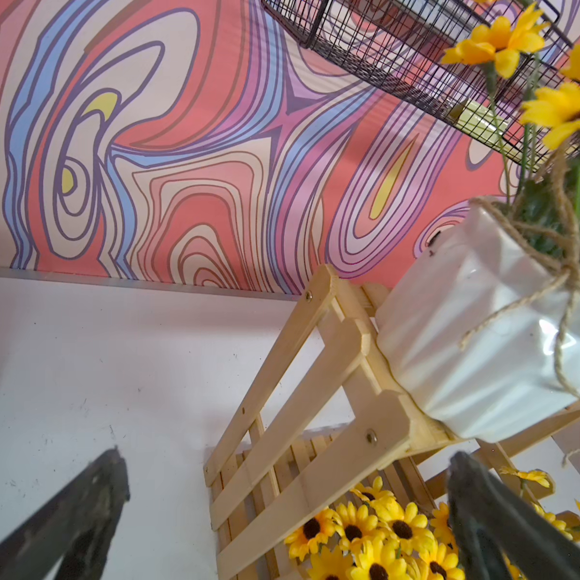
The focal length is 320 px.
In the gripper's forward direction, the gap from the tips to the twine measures 0.04 meters.
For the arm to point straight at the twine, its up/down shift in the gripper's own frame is 0.04 meters up.
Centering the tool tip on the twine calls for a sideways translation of 0.10 meters right.
